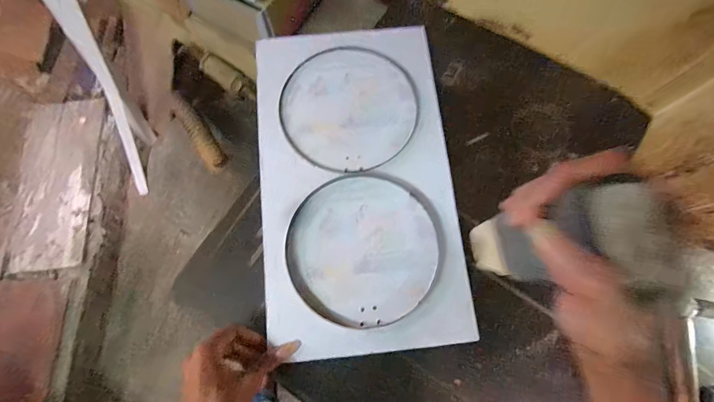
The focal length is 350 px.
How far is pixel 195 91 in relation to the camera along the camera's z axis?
36.67 inches

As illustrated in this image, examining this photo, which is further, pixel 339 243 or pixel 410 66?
pixel 410 66

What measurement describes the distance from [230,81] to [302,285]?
66.7 centimetres

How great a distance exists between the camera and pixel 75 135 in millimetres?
1199

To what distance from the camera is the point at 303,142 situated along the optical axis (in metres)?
0.502

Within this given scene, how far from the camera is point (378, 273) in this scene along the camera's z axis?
18.13 inches

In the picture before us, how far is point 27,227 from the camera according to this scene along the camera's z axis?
1.169m

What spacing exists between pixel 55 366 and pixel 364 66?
1.293 meters

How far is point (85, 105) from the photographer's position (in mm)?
1226

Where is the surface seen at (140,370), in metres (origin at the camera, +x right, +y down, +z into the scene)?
(-0.707, 0.554, 1.148)

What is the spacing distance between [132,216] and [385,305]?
4.011 ft

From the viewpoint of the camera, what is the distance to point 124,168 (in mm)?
1252

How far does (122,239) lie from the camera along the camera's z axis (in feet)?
4.188

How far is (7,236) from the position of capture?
1172mm

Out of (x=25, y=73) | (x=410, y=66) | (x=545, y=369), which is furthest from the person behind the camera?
(x=25, y=73)

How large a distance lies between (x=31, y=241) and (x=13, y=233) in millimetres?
87

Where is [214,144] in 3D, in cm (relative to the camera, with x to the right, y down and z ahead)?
(-36.3, -14.4, 89.2)

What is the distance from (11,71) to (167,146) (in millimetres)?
653

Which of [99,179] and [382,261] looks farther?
[99,179]

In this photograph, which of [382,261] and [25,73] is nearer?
[382,261]

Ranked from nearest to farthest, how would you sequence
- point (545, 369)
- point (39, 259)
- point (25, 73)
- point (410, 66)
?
point (545, 369)
point (410, 66)
point (39, 259)
point (25, 73)

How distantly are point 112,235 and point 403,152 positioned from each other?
1.190m

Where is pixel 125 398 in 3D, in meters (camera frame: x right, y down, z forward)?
(-0.733, 0.626, 1.112)
